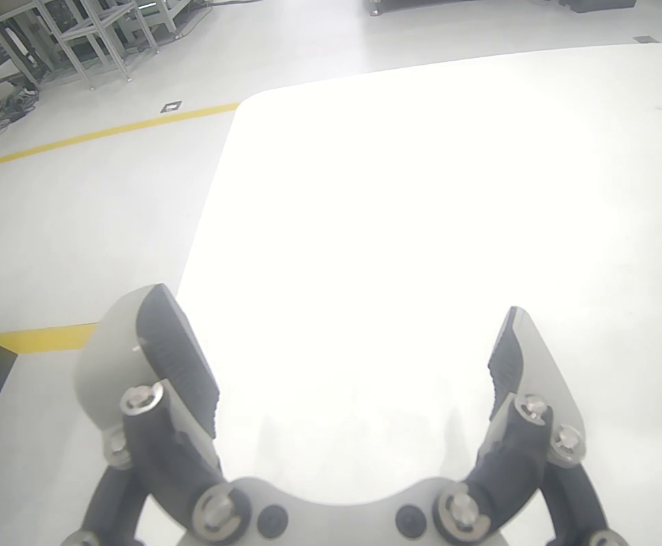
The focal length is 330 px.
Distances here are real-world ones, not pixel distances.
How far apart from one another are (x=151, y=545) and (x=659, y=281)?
38.0 cm

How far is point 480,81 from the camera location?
1.402 ft

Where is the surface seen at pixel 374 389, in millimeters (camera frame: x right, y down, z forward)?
(29, 76, 208)

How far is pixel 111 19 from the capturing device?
252.0cm

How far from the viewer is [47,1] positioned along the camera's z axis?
2481 millimetres

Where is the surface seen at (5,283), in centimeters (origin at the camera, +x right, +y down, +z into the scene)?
(-145.6, 4.2, 143.6)

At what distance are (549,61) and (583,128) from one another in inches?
6.71

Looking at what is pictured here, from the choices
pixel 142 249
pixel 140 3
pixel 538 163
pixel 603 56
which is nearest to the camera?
pixel 538 163

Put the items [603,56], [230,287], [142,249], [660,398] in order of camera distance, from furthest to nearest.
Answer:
1. [142,249]
2. [603,56]
3. [230,287]
4. [660,398]

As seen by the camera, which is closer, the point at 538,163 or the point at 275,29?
the point at 538,163

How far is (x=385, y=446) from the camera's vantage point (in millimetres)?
185

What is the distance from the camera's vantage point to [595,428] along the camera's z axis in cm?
16.9

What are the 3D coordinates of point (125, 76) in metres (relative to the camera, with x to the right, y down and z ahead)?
(-1.660, -1.592, 2.708)

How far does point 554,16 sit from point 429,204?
293.1cm

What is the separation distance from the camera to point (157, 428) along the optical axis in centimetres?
7.2

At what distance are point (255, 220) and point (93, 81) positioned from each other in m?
3.565

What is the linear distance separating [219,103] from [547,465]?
96.54 inches

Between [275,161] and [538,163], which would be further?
[275,161]

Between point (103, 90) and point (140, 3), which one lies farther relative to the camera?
point (140, 3)

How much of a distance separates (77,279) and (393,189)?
1507mm

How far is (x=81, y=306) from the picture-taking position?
1.248 metres

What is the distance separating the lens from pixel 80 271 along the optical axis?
4.512 ft

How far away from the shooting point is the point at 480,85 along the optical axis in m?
0.421
